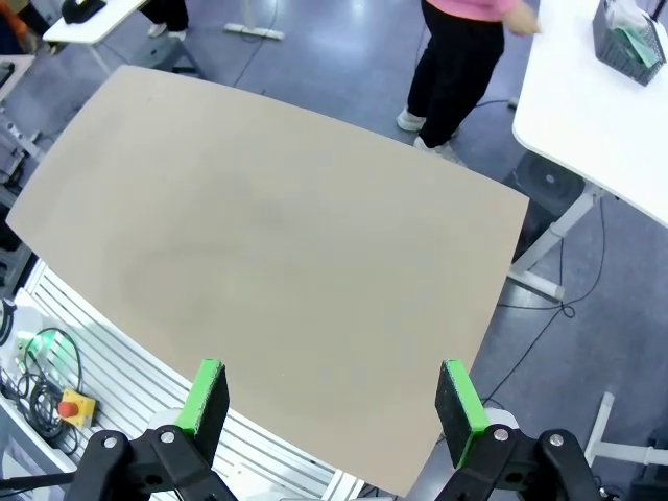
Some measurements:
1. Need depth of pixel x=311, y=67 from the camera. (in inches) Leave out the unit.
80.3
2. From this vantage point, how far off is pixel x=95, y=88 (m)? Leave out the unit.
2.221
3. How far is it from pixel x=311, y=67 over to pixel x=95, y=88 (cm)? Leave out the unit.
166.7
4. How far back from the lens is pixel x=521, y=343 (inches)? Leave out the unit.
55.5
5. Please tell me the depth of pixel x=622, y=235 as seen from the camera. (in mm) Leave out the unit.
1521
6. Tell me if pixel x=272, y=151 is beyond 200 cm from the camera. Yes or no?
No.
